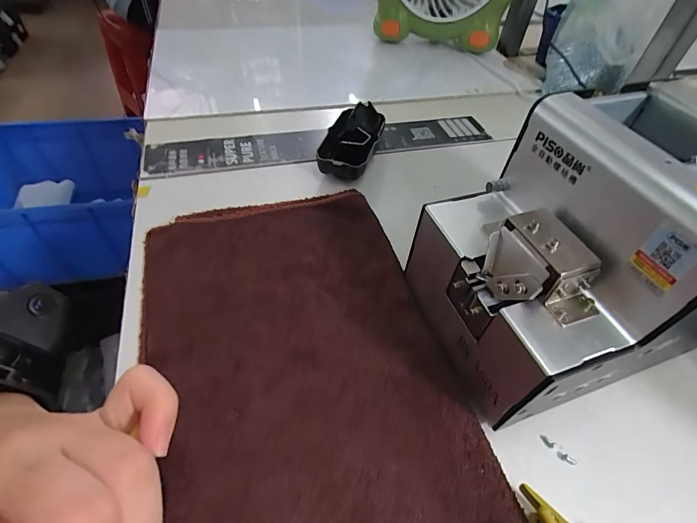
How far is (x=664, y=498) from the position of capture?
21.7 centimetres

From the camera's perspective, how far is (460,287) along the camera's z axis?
0.22 meters

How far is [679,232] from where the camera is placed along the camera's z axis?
0.15m

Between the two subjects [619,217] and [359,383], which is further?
[359,383]

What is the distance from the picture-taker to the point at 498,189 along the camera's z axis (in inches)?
9.59

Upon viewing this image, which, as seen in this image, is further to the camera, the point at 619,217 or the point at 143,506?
the point at 619,217

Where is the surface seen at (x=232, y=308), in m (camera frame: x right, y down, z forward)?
(-0.085, 0.034, 0.270)

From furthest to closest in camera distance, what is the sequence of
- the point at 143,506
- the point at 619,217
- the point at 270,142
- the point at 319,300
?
the point at 270,142
the point at 319,300
the point at 619,217
the point at 143,506

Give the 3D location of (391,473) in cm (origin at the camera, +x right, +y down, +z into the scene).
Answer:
(2.4, 11.8, 20.6)

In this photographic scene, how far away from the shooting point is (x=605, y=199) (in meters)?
0.18

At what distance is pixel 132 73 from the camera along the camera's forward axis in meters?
1.35

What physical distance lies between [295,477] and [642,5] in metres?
0.63

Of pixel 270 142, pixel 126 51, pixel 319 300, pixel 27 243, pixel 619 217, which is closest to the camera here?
pixel 619 217

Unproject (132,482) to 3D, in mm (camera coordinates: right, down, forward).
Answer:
(-66, 68, 113)

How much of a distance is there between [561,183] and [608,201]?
0.03m

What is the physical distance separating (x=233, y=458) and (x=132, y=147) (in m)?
1.06

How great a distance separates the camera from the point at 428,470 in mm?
208

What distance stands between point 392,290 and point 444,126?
27.8 centimetres

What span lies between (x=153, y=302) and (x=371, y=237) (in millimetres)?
176

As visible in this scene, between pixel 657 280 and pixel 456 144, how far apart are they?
12.11 inches

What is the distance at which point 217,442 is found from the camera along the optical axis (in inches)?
8.18

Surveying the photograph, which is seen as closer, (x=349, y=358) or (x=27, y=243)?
(x=349, y=358)

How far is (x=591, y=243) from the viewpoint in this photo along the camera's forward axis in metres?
0.20
